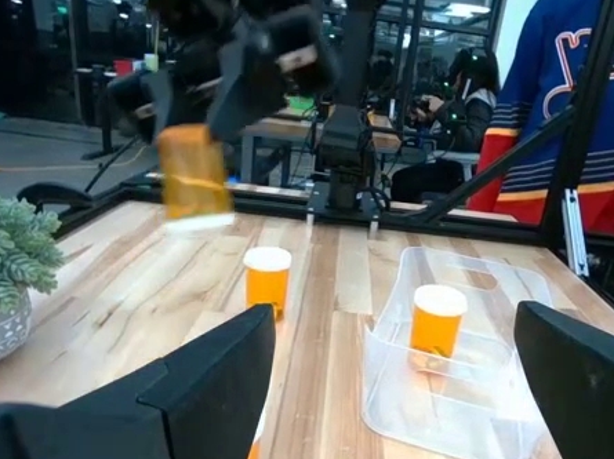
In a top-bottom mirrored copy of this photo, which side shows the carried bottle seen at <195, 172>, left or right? left
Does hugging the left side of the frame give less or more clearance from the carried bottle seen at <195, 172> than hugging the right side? less
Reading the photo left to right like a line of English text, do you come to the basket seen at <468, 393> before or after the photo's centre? after
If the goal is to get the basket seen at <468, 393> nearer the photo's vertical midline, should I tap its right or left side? right
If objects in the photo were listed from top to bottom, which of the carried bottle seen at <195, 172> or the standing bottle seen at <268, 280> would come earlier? the carried bottle
